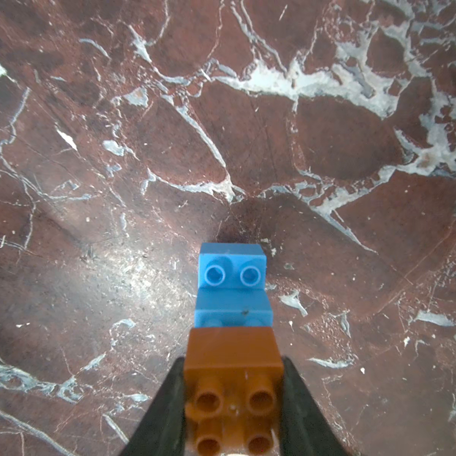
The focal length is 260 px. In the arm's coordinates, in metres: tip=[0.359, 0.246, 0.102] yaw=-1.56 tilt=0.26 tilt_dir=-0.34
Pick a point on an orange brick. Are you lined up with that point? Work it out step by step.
Orange brick: at (233, 363)
Spot straight below the gripper: (232, 370)
Offset right in the picture ≈ -0.001 m
Offset up in the picture ≈ 0.013 m
Picture right, in the arm's axes = (cos(yaw), sin(yaw)) = (cos(-1.56), sin(-1.56)) = (0.011, -1.000)
Picture up, in the arm's axes = (-sin(yaw), cos(yaw)) = (1.000, 0.011)
Move = offset right × picture right + offset up × picture up = -0.001 × (0.011, -1.000) + 0.013 × (1.000, 0.011) = (0.013, 0.001) m
New position = tip + move = (0.359, 0.246) + (0.013, 0.001) = (0.372, 0.247) m
Distance to move = √(0.013² + 0.001²) = 0.013 m
Lined up (within 0.02 m)? 0.013 < 0.02, so yes
